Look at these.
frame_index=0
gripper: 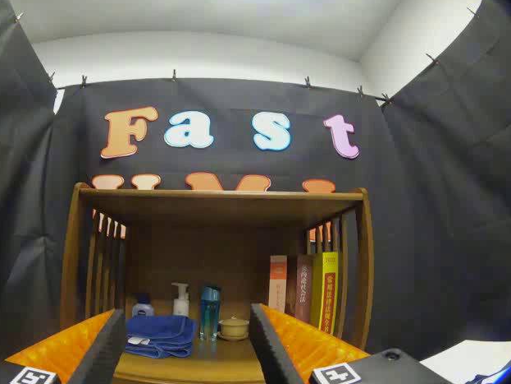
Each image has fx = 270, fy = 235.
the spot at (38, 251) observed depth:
830 mm
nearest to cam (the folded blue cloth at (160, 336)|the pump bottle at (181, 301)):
the folded blue cloth
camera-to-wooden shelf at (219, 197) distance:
493 mm
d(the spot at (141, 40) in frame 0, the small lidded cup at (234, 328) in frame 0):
3450 mm
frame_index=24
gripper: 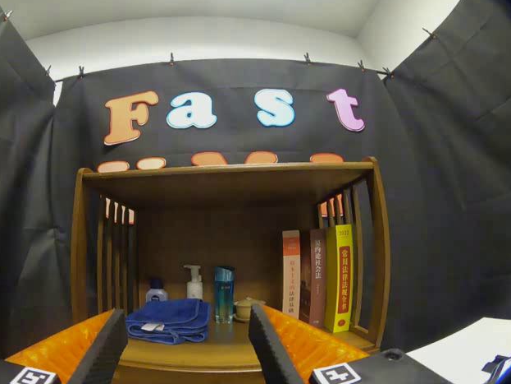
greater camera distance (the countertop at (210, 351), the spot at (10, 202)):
the spot at (10, 202)
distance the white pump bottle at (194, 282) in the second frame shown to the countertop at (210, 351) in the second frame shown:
282 mm
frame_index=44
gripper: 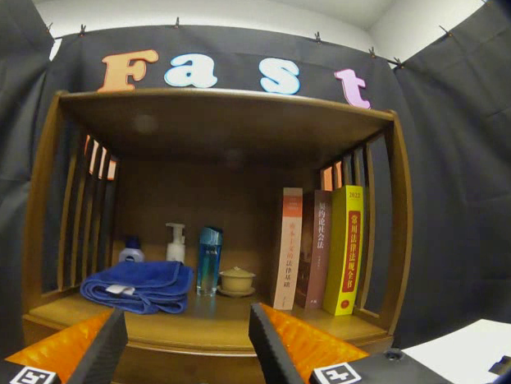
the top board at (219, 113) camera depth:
429 mm
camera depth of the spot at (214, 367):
267 mm
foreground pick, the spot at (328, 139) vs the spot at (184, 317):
the spot at (184, 317)
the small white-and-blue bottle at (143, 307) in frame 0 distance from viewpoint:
651 mm
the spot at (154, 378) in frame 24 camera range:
323 mm
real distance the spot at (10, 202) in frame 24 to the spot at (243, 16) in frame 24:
3371 mm
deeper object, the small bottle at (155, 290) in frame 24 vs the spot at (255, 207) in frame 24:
the spot at (255, 207) in frame 24
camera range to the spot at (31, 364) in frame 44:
52 mm
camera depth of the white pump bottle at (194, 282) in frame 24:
701 mm
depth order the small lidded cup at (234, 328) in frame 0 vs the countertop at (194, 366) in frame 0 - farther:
the small lidded cup
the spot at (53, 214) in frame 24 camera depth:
936 mm
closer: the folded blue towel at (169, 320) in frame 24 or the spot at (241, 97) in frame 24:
the folded blue towel at (169, 320) in frame 24
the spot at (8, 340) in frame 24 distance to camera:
496 mm
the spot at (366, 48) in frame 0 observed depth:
3092 mm
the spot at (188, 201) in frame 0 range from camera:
516 mm
